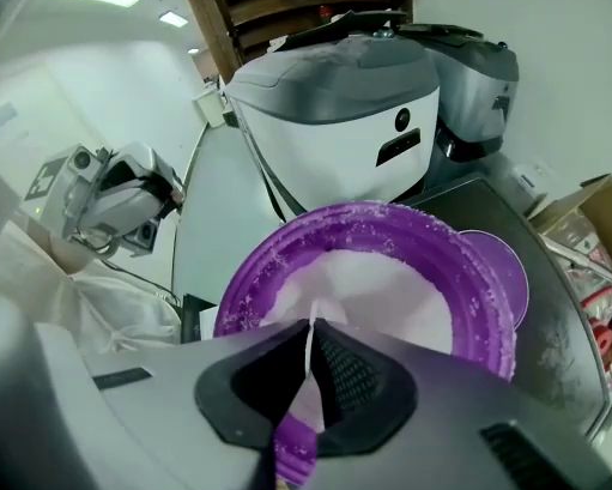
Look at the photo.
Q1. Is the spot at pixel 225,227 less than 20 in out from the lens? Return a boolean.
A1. false

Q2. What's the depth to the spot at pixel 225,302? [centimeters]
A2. 11.5 cm

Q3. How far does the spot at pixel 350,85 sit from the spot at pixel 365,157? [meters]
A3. 0.152 m

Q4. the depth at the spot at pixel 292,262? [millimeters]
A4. 145 mm

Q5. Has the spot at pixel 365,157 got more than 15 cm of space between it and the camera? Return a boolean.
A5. true

